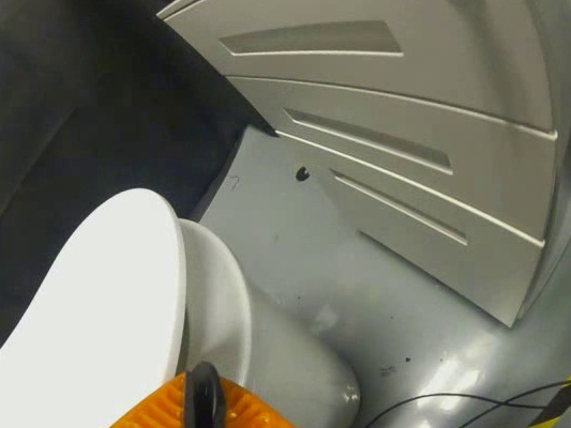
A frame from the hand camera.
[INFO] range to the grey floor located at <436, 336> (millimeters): 488
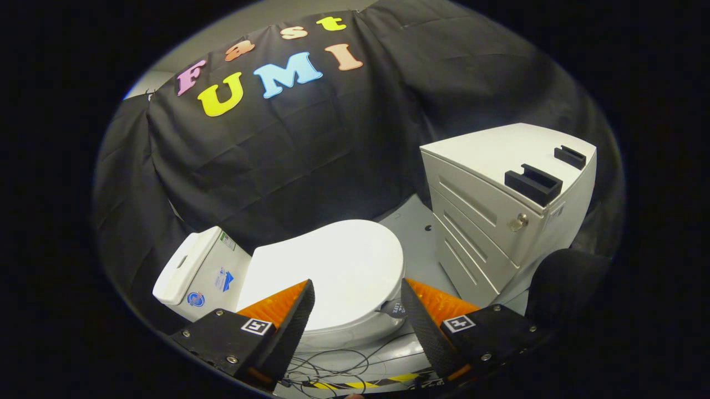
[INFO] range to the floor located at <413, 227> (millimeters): 1009
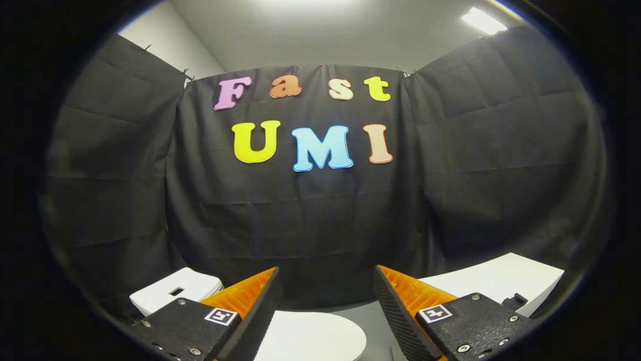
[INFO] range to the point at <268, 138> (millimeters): 1197
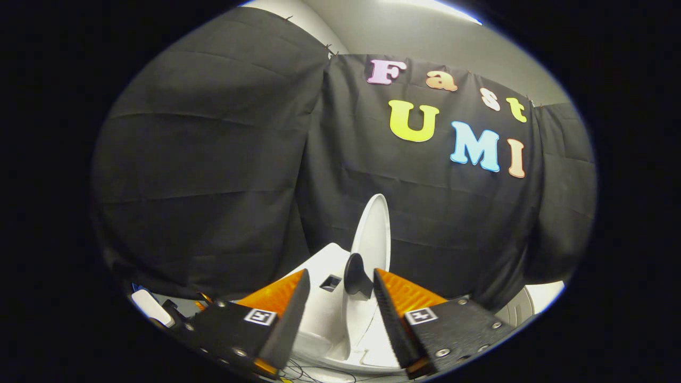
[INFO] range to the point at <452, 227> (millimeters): 895
